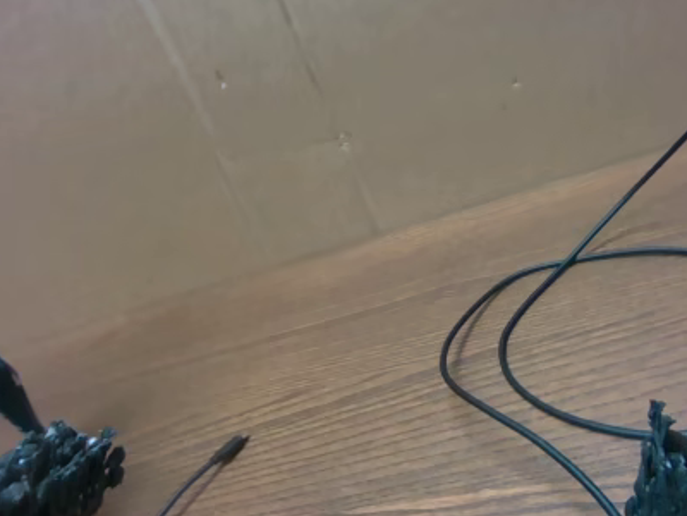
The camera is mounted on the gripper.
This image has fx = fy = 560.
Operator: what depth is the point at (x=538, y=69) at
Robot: 21.3 inches
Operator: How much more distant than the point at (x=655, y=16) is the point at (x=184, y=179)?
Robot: 7.0 inches
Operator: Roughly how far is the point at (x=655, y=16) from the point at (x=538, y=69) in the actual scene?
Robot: 4.4 inches
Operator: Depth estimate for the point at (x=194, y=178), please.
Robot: 26.5 inches
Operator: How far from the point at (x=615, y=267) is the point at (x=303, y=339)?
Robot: 10.9 inches
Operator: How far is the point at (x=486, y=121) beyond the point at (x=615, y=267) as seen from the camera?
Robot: 6.2 inches
